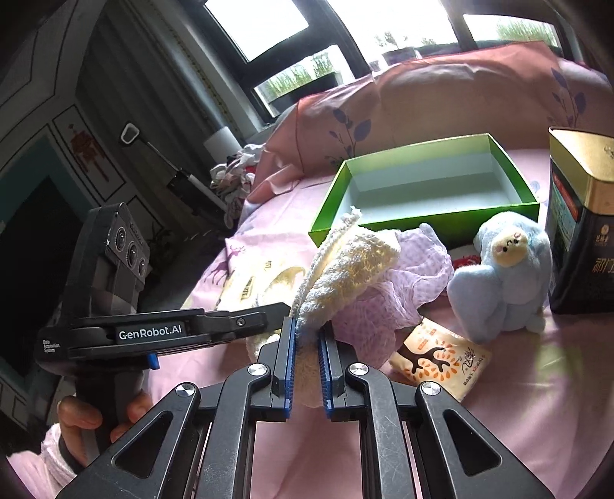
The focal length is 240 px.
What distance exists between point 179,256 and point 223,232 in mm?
947

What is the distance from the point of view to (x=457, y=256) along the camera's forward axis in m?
0.196

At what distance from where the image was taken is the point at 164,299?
1.589 meters

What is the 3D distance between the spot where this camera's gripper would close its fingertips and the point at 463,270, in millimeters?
124

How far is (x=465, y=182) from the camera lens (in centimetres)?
30.7

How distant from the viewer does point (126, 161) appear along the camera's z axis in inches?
64.72

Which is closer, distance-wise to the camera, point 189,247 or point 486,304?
point 486,304

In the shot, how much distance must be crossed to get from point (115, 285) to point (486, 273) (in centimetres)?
25.3

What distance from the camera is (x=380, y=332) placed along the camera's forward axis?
0.118 m

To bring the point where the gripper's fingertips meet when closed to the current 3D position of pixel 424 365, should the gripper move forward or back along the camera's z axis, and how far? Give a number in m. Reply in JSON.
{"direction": "forward", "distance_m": 0.027}

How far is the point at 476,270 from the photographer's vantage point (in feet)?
0.458

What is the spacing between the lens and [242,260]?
44.5 cm

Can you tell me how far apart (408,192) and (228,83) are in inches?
50.54

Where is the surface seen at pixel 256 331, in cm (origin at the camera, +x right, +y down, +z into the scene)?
(-3.1, 4.4, 14.5)

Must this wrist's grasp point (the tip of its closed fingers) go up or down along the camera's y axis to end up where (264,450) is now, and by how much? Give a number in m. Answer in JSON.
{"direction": "down", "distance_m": 0.149}

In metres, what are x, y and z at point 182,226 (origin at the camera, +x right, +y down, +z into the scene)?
(-1.254, -0.373, 2.163)

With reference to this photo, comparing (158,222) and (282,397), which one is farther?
(158,222)

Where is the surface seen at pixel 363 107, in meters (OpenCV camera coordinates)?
(0.141, -0.374, 0.468)

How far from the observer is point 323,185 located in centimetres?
53.3

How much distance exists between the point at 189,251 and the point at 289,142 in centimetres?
175.8

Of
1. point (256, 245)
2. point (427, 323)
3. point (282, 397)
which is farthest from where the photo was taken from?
point (256, 245)

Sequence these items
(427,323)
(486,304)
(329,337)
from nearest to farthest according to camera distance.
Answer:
(329,337)
(486,304)
(427,323)

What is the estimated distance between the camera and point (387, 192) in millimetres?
392

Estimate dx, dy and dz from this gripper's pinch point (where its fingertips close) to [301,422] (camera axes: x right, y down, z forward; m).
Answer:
(-0.005, 0.115, 0.060)

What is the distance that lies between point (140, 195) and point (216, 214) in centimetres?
134.5

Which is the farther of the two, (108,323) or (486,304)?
(486,304)

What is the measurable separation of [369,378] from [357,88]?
0.628m
